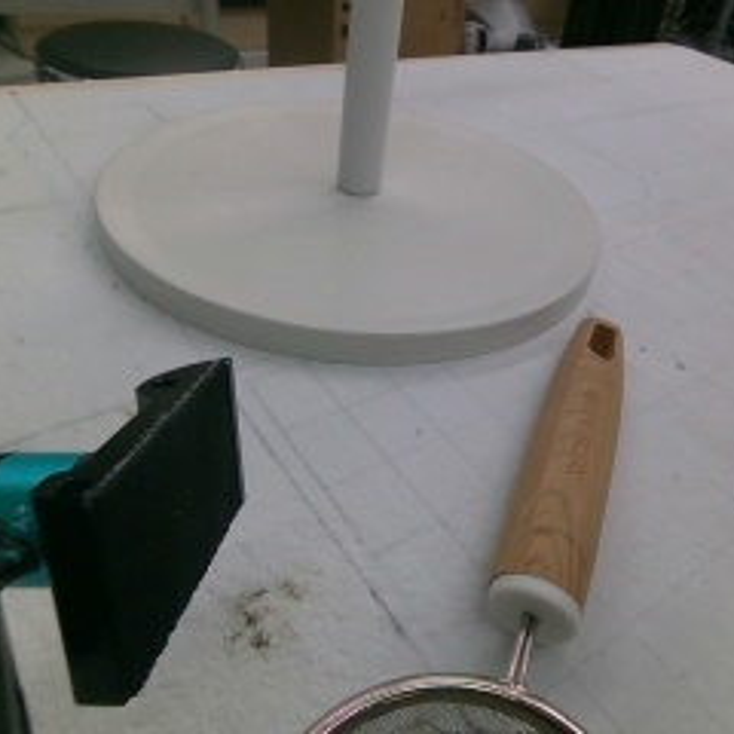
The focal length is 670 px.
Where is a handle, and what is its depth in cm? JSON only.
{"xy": [564, 478], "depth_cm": 16.3}
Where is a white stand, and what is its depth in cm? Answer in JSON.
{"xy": [429, 270], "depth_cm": 24.6}
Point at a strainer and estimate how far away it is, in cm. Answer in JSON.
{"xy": [435, 704], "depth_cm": 12.6}
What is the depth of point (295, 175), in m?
0.291
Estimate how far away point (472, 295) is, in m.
0.236
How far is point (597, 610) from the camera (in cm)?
15.9
